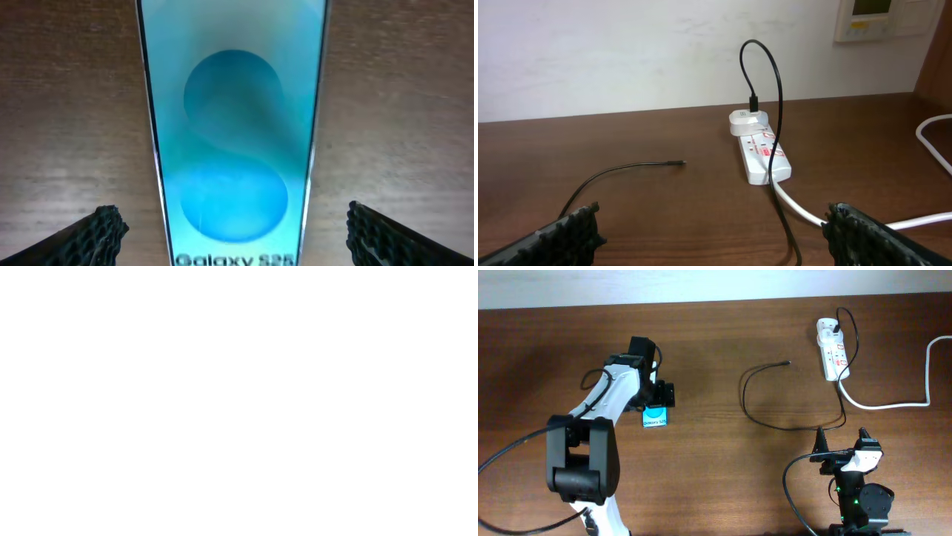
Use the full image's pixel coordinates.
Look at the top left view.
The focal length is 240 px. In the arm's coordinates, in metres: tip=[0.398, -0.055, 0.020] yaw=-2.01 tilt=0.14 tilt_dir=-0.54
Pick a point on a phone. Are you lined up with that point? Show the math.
Phone: at (233, 126)
Spot straight below the gripper: (234, 190)
Offset right in the picture ≈ -0.001 m
Offset up in the picture ≈ 0.032 m
Picture right, in the arm's axes = (cos(yaw), sin(yaw)) = (cos(-2.01), sin(-2.01)) = (-0.425, -0.905)
Picture up, in the arm's axes = (-sin(yaw), cos(yaw)) = (0.905, -0.425)
Move = offset right × picture right + offset up × picture up = -0.001 × (-0.425, -0.905) + 0.032 × (0.905, -0.425) = (0.029, -0.013) m
Target = tip + move = (0.398, -0.055) + (0.029, -0.013) = (0.427, -0.068) m
Distance to move = √(0.029² + (-0.013)²) = 0.032 m
Lined up (within 0.02 m)? 0.032 ≥ 0.02, so no
